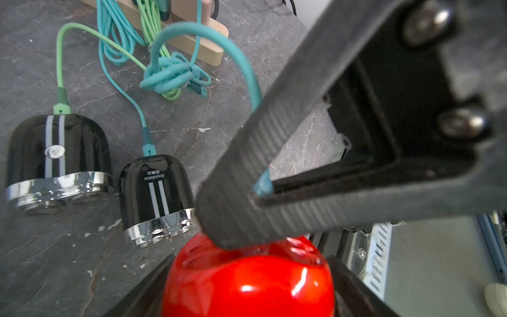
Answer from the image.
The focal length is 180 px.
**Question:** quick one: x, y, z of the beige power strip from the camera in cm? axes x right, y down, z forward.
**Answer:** (-5.8, -13.9, 24.8)

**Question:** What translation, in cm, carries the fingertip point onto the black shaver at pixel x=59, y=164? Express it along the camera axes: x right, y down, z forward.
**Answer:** (-13.7, -4.8, 3.0)

